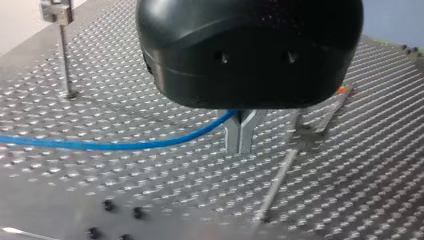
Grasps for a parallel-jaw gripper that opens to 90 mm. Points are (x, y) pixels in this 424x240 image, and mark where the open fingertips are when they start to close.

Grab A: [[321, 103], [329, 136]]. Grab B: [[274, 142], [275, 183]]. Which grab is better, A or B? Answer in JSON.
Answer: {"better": "A", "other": "finger_hits_object"}

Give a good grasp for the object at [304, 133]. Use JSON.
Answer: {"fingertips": [[285, 120], [350, 118]]}

